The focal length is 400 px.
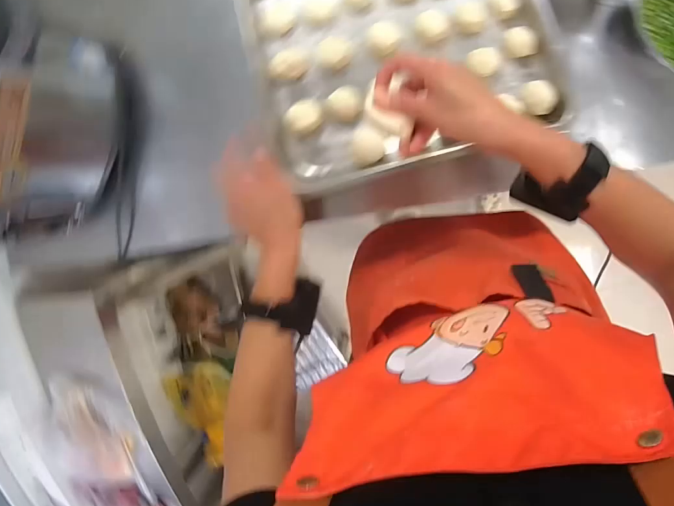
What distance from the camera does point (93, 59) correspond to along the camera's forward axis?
1.417ft

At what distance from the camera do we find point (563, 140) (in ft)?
0.878

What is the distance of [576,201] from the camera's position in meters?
0.282

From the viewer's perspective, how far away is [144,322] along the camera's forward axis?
1.024 metres

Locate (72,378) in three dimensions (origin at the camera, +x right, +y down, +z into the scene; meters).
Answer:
(-0.481, 0.240, 0.584)

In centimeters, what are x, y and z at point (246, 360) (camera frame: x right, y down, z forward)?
(-9.1, 10.8, 38.3)

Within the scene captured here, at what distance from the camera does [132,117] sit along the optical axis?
0.535 m

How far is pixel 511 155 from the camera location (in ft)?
0.946

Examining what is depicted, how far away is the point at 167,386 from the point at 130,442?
0.415 m

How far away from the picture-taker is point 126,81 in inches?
19.85

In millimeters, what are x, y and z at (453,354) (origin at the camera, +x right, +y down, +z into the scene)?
(89, 81, 295)

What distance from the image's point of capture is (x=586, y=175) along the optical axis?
0.263 m

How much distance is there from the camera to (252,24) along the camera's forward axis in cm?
44.4
